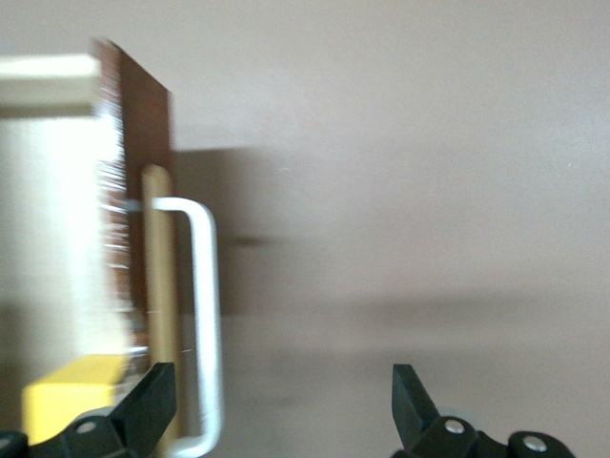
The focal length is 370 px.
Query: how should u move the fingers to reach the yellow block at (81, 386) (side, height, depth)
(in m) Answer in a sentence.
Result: The move is 0.126 m to the left, 0.035 m down and 0.052 m forward.
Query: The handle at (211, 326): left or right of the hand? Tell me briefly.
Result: From what I can see, left.
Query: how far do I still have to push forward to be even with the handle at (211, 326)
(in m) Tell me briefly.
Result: 0.071 m from the fingertips.
